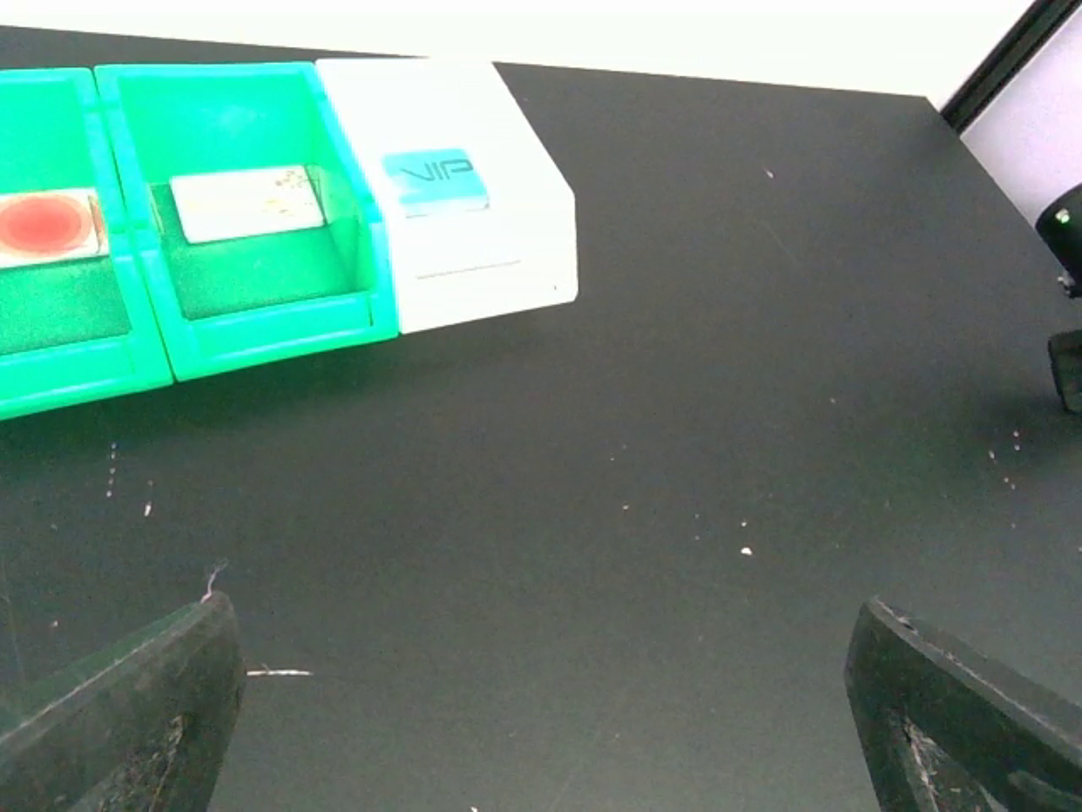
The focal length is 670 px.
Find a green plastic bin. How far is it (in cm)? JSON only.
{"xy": [325, 305], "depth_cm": 36.2}
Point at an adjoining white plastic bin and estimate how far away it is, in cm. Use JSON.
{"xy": [475, 202], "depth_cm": 48.6}
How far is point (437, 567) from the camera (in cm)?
35.2
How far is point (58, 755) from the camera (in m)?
0.061
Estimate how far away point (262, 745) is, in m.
0.292
